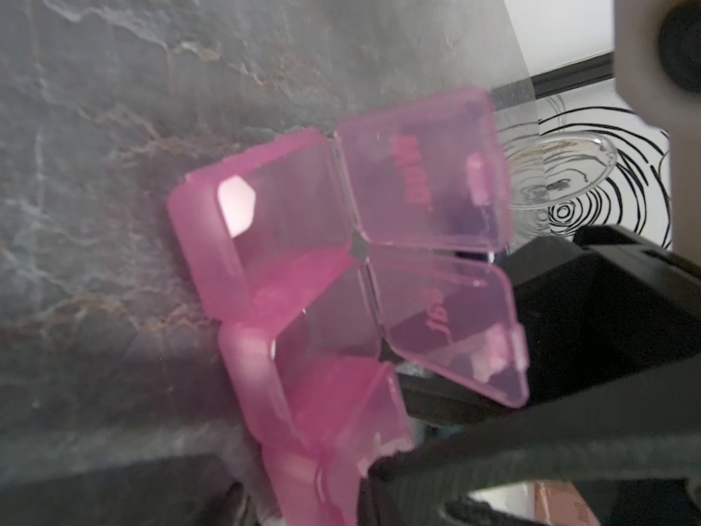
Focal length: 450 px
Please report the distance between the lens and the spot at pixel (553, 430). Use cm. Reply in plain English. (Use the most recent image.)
I'd say 9.6 cm.
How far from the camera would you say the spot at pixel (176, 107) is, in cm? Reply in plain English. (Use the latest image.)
The depth is 9.3 cm.
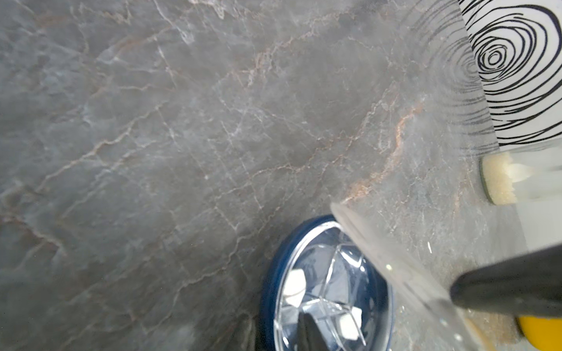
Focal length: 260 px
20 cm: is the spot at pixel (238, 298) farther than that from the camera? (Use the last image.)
no
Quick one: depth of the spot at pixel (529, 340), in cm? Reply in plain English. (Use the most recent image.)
Looks like 31.6 cm.
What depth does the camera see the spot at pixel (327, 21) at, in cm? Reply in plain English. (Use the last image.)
Roughly 18.2 cm from the viewpoint.
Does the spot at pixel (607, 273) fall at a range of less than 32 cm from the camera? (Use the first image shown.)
yes
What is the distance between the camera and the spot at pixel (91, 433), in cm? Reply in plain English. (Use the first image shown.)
The depth is 7.1 cm.
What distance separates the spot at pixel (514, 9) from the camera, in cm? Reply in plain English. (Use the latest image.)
44.3 cm from the camera.
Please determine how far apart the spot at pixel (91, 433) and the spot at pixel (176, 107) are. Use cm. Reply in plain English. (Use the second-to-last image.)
Looks like 6.3 cm.
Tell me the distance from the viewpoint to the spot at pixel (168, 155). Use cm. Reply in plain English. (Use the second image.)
Roughly 9.6 cm.
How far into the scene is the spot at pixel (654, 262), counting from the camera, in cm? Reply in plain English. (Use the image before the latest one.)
Around 13.7 cm.
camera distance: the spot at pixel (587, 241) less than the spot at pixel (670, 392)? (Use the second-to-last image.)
no
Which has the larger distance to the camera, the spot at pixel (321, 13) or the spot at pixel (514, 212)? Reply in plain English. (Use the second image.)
The spot at pixel (514, 212), it's more distant.
